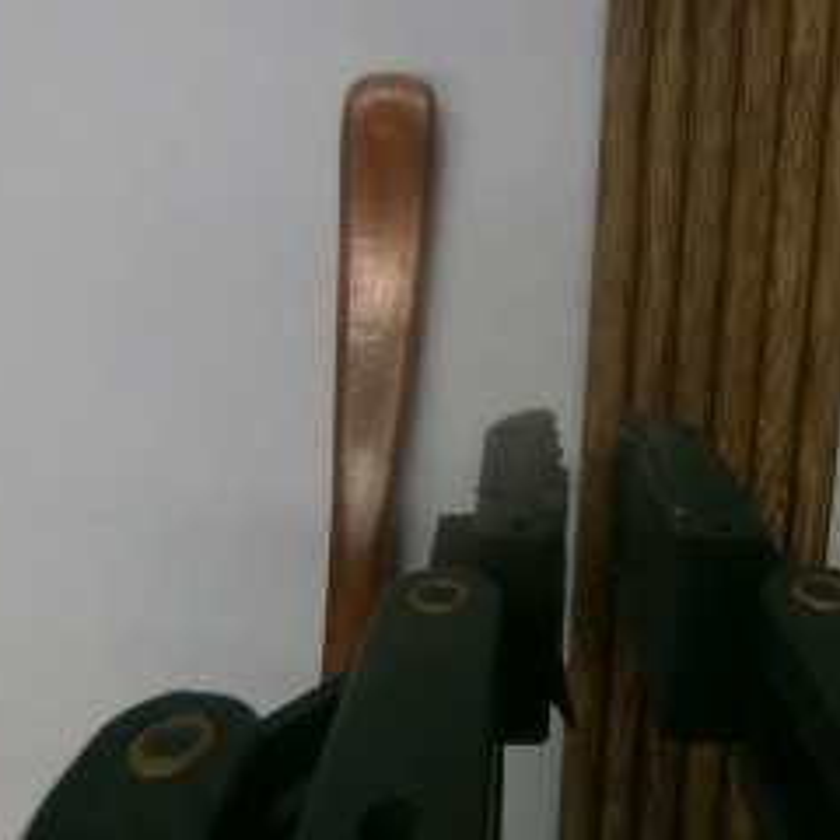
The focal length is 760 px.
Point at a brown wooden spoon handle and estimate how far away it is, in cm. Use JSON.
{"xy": [390, 99], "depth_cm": 12.3}
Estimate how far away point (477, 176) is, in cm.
12.8
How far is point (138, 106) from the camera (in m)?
0.134
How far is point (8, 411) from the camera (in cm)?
13.5
